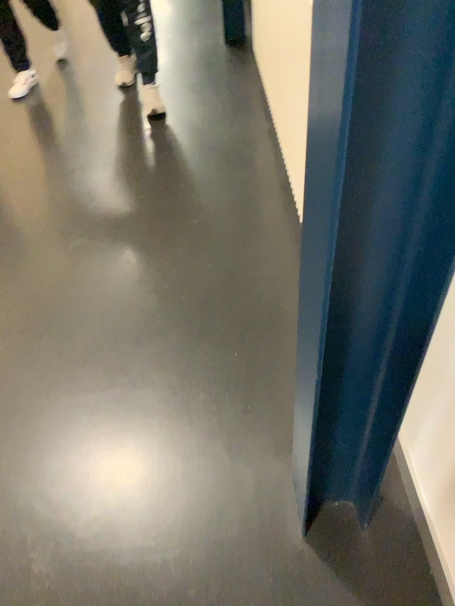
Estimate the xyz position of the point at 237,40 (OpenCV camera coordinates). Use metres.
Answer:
(0.07, -1.80, 3.52)

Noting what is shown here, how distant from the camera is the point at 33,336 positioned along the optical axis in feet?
5.74

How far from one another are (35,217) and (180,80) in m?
1.49

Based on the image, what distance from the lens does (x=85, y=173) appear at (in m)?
2.49

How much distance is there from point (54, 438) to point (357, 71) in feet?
4.29

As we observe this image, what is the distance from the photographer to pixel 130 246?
2045 millimetres

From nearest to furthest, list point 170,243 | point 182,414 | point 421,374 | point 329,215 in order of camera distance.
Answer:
point 329,215
point 421,374
point 182,414
point 170,243

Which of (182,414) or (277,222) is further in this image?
(277,222)

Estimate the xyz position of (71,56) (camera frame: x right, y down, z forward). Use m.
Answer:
(-1.12, -1.73, 3.63)

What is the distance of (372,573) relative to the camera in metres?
1.15

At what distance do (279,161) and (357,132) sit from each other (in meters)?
1.91

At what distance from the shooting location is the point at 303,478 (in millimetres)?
1000

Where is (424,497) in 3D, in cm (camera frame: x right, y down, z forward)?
(45, 46, 114)

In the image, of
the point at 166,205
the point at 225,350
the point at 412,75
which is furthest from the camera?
the point at 166,205

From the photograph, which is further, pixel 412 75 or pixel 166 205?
pixel 166 205

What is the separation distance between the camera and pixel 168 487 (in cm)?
133

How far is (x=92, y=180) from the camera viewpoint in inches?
95.8

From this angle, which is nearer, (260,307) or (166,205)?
(260,307)

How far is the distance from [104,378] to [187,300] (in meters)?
0.41

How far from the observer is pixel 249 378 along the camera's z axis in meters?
1.56

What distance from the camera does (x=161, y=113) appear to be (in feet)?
9.37

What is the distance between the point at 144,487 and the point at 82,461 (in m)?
0.20

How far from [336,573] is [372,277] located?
81cm
